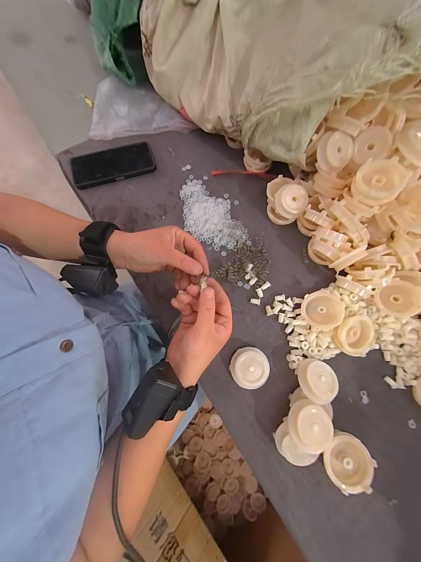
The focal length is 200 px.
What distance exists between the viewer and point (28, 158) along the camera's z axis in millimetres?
1257

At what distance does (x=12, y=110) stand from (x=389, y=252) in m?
2.226

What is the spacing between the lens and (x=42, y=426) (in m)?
0.158

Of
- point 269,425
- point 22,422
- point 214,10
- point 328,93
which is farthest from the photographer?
point 214,10

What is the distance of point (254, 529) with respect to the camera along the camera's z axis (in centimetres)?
75.2

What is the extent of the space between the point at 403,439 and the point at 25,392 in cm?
47.1

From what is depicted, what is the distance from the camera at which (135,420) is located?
0.194 metres

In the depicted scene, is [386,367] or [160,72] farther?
[160,72]

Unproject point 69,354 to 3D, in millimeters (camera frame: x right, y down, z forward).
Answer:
(-138, 72, 198)

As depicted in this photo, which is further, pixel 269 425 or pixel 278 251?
pixel 278 251

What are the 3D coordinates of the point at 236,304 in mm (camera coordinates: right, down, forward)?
(44, 39, 344)

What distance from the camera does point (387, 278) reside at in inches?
12.27

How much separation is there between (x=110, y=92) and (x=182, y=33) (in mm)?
219

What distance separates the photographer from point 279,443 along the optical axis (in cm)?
27.2

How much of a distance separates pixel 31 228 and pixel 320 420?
17.39 inches

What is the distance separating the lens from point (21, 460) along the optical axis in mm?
141

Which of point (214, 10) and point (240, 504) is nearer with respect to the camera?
point (214, 10)

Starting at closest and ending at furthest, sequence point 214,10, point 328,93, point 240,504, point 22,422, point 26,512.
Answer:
point 26,512
point 22,422
point 328,93
point 214,10
point 240,504

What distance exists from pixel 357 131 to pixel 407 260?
0.696ft

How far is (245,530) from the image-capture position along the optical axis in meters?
0.758

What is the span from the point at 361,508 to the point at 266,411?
166mm

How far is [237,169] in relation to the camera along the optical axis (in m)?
0.422

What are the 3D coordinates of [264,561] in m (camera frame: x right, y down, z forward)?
(0.175, 0.917, 0.660)
